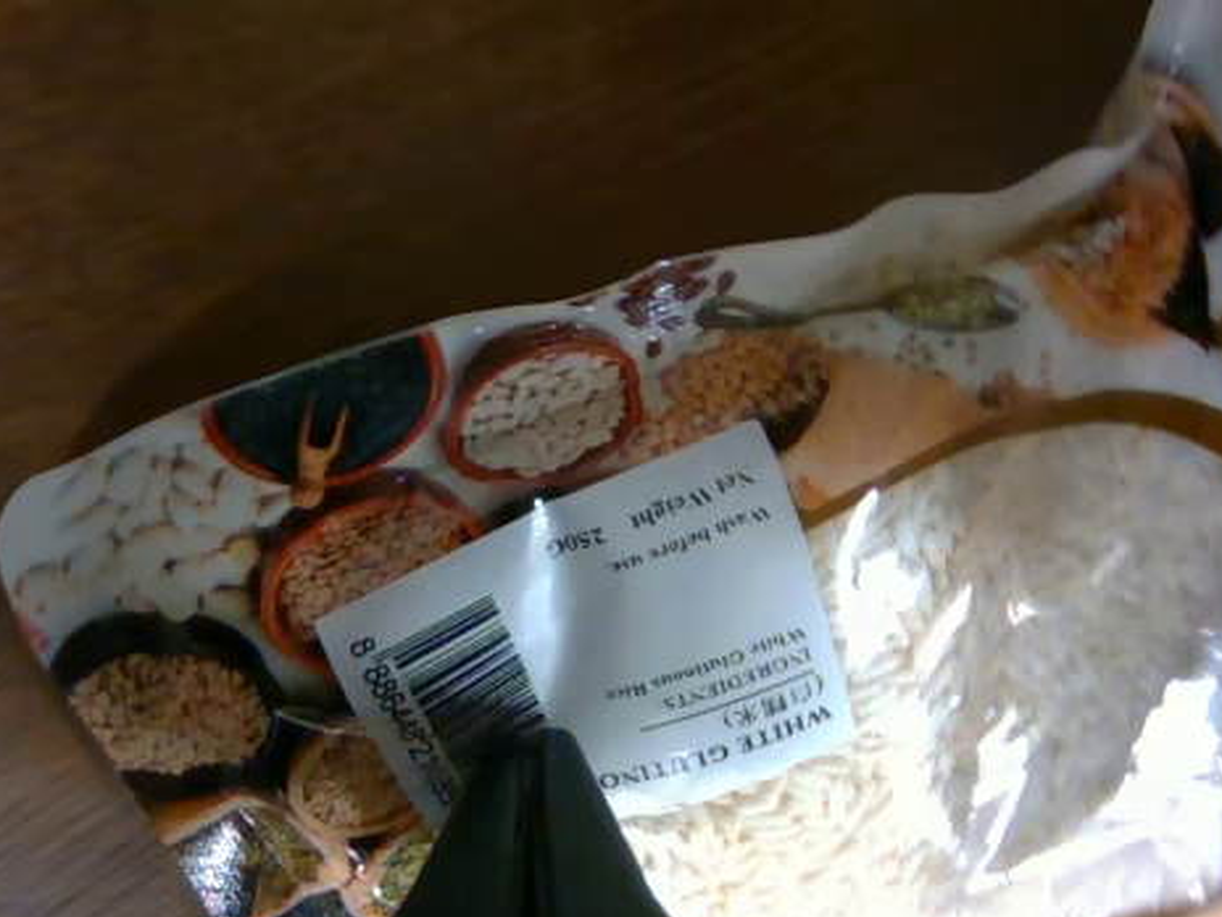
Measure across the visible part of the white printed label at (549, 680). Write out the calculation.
Real size ≈ 4.8 cm
Edge pixels: (380, 747), (815, 577)
Size in the image = √((815 - 380)² + (747 - 577)²) = 467 px
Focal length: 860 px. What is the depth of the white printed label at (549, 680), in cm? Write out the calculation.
Depth = focal length · real size / size in the image = 860 · 4.8 / 467 = 8.8 cm
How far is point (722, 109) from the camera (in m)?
0.10
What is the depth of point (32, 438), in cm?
8.1
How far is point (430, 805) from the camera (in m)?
0.09
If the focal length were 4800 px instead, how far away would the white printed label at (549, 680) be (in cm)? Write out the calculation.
Depth = focal length · real size / size in the image = 4800 · 4.8 / 467 = 49.3 cm
